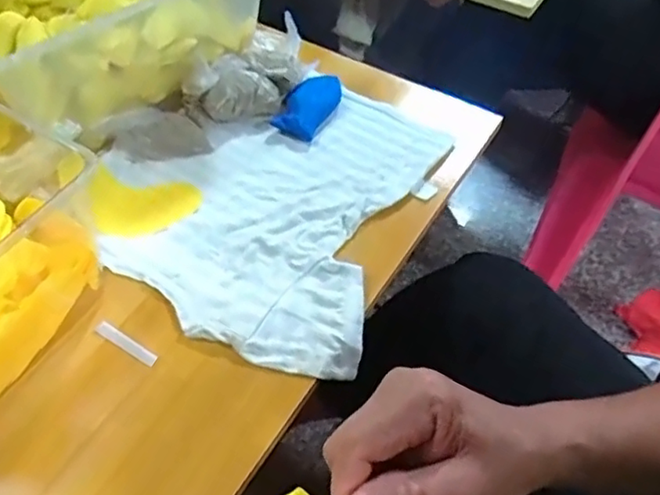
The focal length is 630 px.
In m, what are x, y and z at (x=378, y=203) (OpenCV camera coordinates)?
(0.044, -0.040, 0.578)

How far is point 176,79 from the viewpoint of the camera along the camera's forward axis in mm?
623

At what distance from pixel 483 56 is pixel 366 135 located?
0.461 meters

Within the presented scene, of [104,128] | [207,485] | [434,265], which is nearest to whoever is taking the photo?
[207,485]

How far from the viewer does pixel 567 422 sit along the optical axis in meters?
0.328

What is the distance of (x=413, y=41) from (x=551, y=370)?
0.640 metres

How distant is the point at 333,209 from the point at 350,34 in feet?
1.759

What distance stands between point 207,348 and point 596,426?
28.2cm

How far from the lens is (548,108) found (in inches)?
42.48

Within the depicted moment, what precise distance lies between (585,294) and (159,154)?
0.821 metres

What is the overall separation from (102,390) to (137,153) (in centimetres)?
24.4

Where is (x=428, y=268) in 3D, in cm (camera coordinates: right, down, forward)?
(18.3, 3.9, 118.0)

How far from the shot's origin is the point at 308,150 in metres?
0.629

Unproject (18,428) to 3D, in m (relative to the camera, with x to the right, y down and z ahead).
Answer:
(-0.227, 0.132, 0.450)

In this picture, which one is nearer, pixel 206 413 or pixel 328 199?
pixel 206 413

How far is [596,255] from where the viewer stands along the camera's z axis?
46.05 inches

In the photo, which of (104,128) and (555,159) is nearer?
(104,128)

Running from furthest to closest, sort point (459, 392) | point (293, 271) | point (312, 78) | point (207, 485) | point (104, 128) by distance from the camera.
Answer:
1. point (312, 78)
2. point (104, 128)
3. point (293, 271)
4. point (207, 485)
5. point (459, 392)

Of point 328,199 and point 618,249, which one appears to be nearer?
point 328,199

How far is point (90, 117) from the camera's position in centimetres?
58.5

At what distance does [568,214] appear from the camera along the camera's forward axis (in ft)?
3.271

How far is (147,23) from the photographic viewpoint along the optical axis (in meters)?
0.563

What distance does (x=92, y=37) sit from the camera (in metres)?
0.543
